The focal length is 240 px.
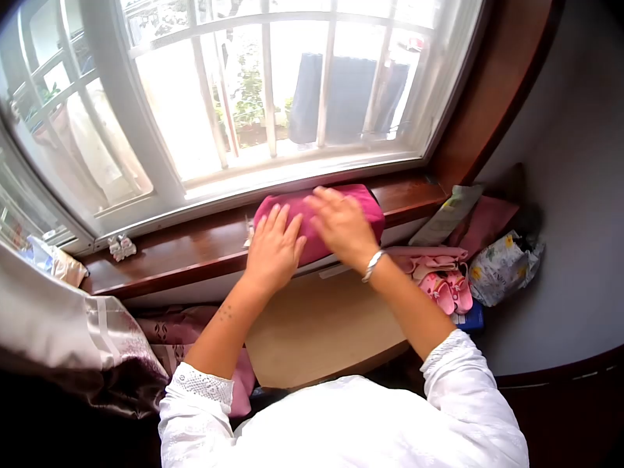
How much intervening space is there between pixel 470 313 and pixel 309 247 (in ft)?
1.871

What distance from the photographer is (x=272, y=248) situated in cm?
38.8

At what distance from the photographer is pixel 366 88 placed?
55.5cm

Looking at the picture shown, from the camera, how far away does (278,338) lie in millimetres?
525

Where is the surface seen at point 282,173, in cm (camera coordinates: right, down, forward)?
(-6.5, -13.4, 51.8)

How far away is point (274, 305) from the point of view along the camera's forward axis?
1.888ft

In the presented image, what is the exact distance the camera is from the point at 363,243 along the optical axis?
0.389 meters

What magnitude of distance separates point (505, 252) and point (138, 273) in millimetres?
958

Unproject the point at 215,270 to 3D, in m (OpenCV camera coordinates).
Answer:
(-0.186, 0.070, 0.434)

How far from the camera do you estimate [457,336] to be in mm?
293

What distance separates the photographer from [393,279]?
358mm

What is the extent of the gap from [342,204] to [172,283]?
0.362m

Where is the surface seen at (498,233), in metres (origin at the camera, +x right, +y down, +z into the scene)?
(0.594, 0.003, 0.595)

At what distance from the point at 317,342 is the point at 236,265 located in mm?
260

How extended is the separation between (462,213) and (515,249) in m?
0.195

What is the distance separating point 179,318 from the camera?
1.740 ft

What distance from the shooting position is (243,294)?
1.106ft
